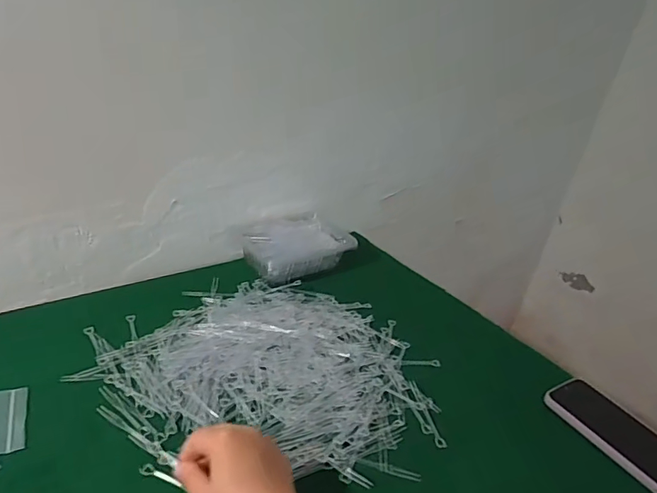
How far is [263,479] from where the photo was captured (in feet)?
1.201

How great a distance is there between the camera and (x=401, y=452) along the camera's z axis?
19.77 inches

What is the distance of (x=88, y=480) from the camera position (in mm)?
421

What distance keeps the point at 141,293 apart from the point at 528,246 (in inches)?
46.16

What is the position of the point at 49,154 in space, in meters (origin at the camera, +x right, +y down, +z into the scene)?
(-0.348, -0.115, 0.576)

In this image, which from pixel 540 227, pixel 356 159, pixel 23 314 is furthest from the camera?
pixel 540 227

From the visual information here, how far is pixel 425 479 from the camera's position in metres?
0.481

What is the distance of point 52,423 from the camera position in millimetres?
462

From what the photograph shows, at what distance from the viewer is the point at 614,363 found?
142.1 cm

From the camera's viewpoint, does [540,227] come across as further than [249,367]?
Yes

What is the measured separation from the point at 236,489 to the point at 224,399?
0.171m

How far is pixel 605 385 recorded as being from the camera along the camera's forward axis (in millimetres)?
1466

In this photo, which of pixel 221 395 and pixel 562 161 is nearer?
pixel 221 395

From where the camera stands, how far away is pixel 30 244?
0.590 metres

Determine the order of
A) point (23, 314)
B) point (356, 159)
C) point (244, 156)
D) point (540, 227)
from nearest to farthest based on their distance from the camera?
point (23, 314) → point (244, 156) → point (356, 159) → point (540, 227)

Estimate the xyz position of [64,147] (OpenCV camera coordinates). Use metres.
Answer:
(-0.333, -0.124, 0.584)

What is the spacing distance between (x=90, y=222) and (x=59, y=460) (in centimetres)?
30.9

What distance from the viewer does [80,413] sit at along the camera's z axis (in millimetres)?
477

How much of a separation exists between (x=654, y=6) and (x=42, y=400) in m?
1.412

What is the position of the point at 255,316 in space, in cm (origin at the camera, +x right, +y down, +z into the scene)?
(-9.8, 9.3, 63.7)

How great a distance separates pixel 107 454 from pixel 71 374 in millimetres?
120

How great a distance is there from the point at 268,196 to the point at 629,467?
1.907 feet

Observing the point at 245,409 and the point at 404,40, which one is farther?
the point at 404,40
